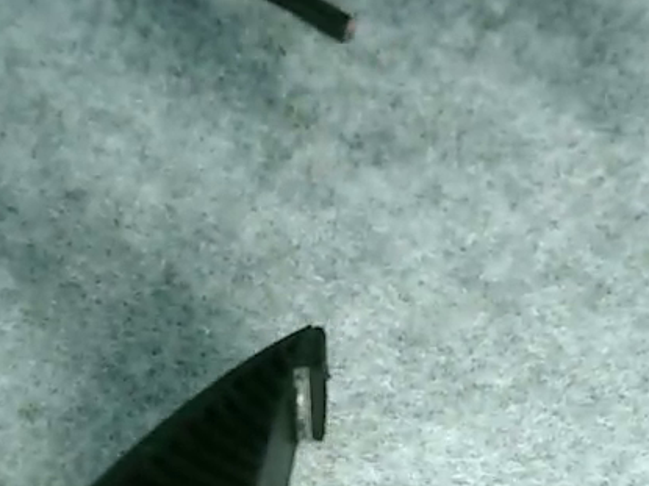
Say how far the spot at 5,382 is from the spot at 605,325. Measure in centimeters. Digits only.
14.9

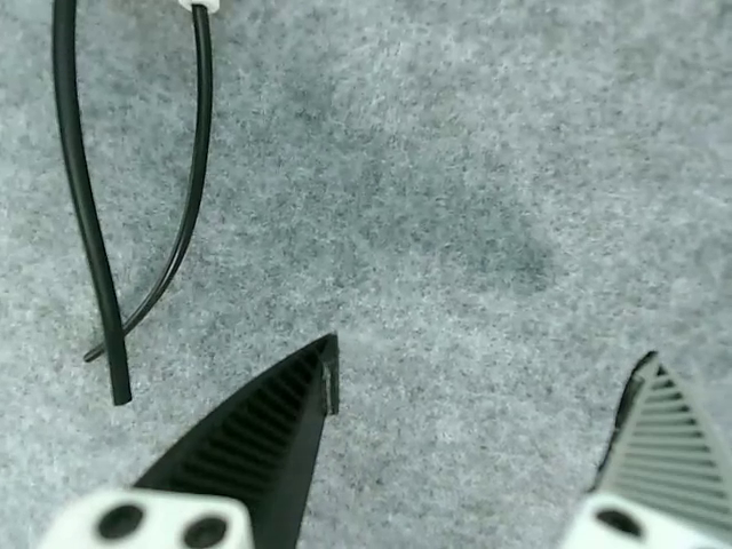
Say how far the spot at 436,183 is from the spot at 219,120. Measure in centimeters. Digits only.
6.7

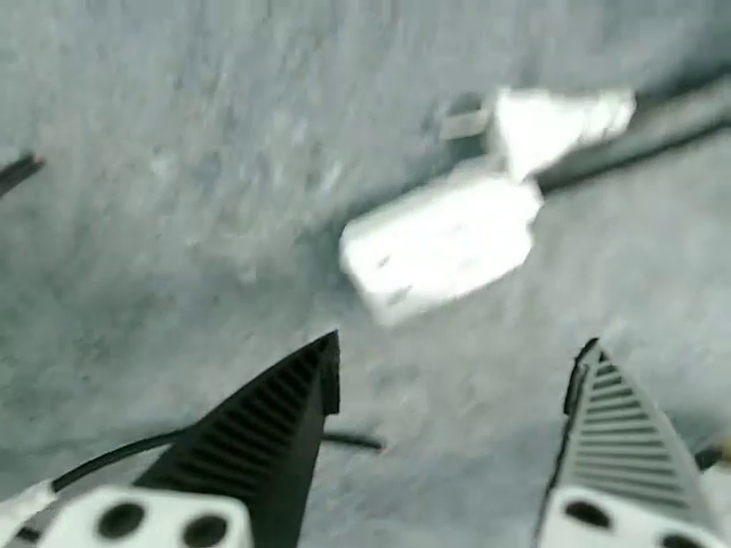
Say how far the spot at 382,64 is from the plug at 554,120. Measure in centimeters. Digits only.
5.0

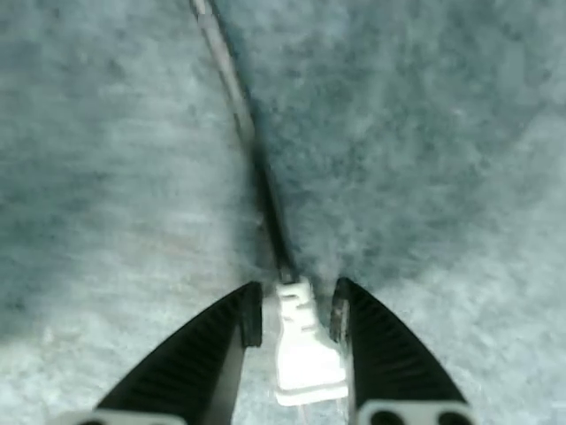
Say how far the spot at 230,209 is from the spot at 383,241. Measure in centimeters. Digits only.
4.5

